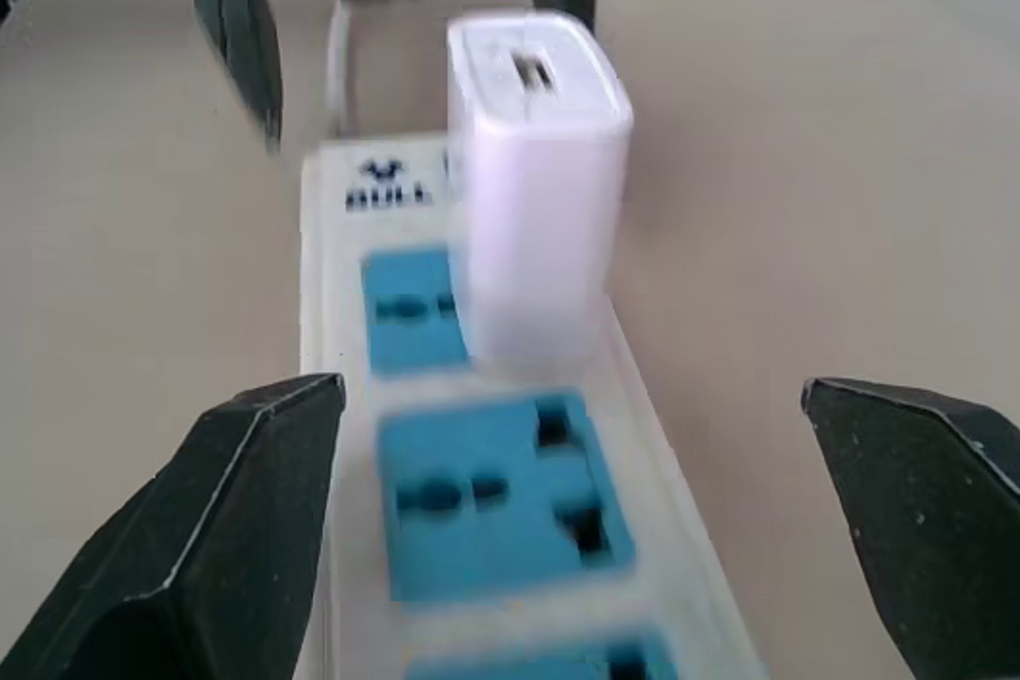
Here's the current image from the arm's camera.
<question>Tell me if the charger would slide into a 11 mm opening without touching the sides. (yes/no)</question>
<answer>No</answer>
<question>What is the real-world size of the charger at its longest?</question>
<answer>Roughly 62 mm</answer>
